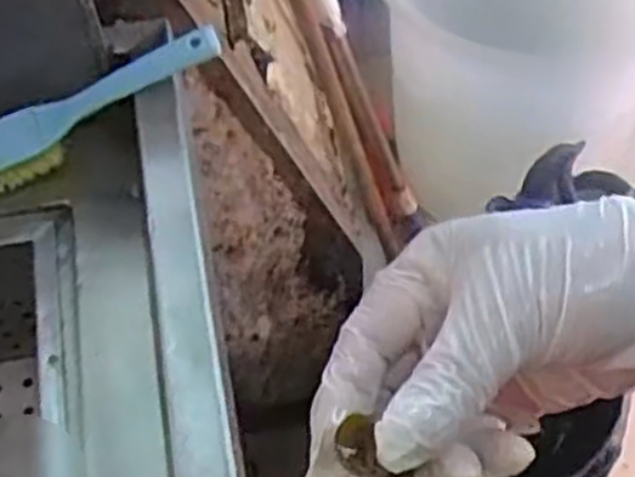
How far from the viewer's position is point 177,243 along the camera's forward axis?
557 millimetres

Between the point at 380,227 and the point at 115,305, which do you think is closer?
the point at 115,305

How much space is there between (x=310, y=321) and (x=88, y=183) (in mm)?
423

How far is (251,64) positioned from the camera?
82.5 cm

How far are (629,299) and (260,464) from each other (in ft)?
3.439

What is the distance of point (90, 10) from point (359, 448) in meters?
0.456

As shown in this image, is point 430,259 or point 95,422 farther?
point 95,422

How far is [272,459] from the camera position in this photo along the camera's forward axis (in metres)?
1.269

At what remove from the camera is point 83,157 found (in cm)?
67.7

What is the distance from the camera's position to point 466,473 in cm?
27.3

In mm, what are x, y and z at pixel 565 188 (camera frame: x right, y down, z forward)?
(327, -66, 1198)

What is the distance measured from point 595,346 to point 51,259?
45.1 centimetres

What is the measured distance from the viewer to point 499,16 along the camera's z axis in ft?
5.105

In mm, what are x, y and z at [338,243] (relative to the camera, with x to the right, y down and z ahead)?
(21, 5, 945)

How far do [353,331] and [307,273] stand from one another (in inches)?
25.63

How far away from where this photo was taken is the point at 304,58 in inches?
42.14

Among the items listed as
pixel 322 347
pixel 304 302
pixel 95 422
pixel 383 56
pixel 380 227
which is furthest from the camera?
pixel 383 56

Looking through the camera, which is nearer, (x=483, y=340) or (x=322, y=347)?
(x=483, y=340)

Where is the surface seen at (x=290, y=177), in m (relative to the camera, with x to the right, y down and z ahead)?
(-0.025, -0.057, 0.863)

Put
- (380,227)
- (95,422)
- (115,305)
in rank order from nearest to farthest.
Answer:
(95,422) → (115,305) → (380,227)

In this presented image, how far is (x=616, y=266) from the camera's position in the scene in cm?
27.2

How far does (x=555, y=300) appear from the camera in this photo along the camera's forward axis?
0.269 meters

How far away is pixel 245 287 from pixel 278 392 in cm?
22.9
